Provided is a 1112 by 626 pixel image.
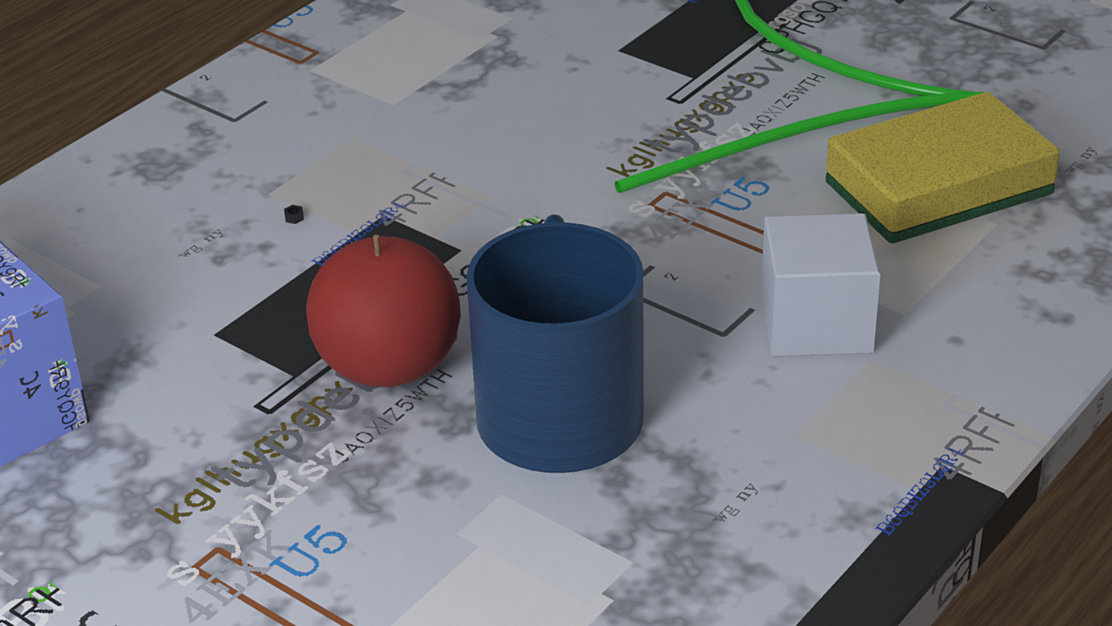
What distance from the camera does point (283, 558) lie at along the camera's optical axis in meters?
0.857

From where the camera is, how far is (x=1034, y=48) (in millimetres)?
1170

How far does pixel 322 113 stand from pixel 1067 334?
428mm

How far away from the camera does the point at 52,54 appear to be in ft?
9.600

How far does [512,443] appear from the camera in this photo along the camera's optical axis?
892mm

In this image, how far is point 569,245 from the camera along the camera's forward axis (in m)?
0.908

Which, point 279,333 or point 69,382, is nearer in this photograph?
point 69,382

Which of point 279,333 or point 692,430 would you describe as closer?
point 692,430

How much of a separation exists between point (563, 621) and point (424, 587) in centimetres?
6.1

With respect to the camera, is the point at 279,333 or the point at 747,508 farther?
the point at 279,333

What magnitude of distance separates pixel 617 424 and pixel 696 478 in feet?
0.137

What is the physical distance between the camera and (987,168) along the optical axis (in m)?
1.024

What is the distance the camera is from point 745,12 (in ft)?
3.939

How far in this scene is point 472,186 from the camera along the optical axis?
107.4 cm

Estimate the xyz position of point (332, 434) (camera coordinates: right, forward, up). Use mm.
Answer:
(-101, 919, -55)

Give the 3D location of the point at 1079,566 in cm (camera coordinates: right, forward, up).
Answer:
(53.1, 205.7, -25.7)

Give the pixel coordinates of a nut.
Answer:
(294, 214)

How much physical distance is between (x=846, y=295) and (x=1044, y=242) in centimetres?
14.5
